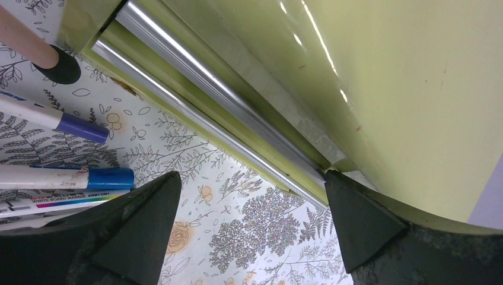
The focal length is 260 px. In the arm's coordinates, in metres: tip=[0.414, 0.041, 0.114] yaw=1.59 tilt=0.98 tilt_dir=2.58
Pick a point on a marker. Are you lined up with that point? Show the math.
Marker: at (16, 106)
Spot straight below the gripper: (176, 155)
Gap right in the image ≈ -0.105 m
Gap up in the image ≈ 0.042 m
Image right, in the arm's axes = (cos(yaw), sin(yaw)) = (cos(1.59), sin(1.59)) = (-0.019, 1.000)
Image up, in the arm's axes = (-sin(yaw), cos(yaw)) = (-1.000, -0.019)
Move = gap right · image right + gap up · image up = -0.105 · (-0.019, 1.000) + 0.042 · (-1.000, -0.019) = (-0.040, -0.106) m
Target = tip + move = (0.414, 0.041) + (-0.040, -0.106) = (0.374, -0.065) m
Distance to move = √((-0.040)² + (-0.106)²) = 0.113 m
Lined up (within 0.02 m)? 0.113 ≥ 0.02, so no
